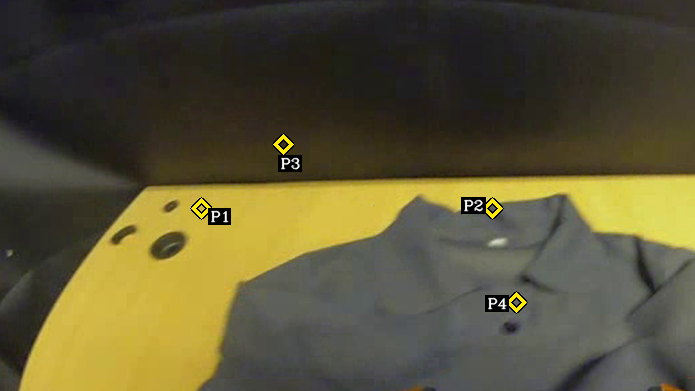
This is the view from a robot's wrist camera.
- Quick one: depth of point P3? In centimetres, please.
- 50.8 cm.
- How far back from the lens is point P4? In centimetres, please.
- 33.8 cm.
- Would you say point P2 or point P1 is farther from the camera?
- Point P1.
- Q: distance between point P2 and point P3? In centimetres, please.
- 25.5 cm.
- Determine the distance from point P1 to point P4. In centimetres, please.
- 42.6 cm.
